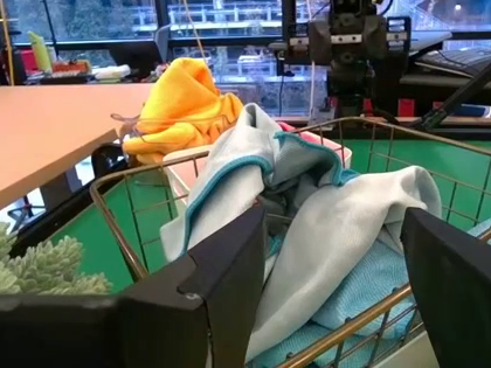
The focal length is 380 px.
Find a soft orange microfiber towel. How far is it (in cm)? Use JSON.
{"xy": [187, 115], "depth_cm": 56.1}
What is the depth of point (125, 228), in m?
0.46
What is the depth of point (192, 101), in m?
0.56
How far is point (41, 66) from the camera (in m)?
2.32
